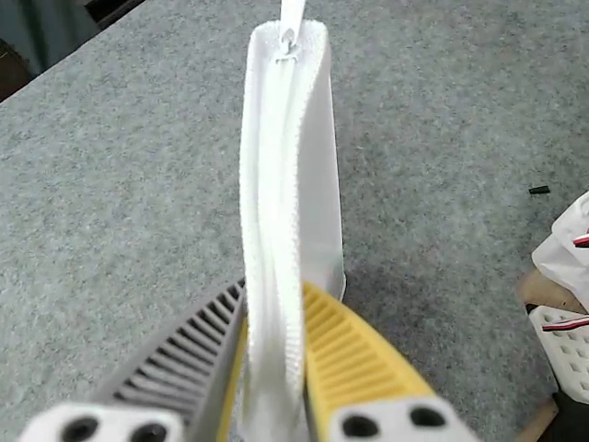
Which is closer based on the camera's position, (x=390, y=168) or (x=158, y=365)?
(x=158, y=365)

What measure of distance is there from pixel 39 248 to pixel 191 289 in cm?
15.0

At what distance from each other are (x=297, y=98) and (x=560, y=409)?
257 millimetres

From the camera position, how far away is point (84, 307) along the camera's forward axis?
1.100ft

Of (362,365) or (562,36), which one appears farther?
(562,36)

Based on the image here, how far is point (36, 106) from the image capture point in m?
0.449

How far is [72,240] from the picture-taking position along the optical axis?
1.198 feet

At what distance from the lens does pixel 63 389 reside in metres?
0.308

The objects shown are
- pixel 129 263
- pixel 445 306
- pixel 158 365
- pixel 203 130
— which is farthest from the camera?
pixel 203 130

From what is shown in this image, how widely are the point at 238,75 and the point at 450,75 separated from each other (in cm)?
20.4

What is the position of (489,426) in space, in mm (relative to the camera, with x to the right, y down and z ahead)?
(127, 131, 260)

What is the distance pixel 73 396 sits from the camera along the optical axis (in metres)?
0.304

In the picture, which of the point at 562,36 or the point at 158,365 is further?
the point at 562,36

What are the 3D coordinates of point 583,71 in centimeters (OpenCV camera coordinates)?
(26.6, -12.9, 37.0)

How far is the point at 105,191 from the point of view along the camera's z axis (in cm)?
38.4

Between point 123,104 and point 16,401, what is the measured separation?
0.929 ft

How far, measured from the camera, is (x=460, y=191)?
0.334 meters

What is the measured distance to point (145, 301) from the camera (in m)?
0.330

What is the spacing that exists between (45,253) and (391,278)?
29.2 centimetres

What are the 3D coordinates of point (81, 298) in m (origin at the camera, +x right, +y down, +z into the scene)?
(-0.164, 0.067, 0.339)

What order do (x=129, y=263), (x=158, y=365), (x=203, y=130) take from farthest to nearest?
(x=203, y=130)
(x=129, y=263)
(x=158, y=365)

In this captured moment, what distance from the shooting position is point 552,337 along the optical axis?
0.857 feet

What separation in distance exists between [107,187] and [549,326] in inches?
14.39
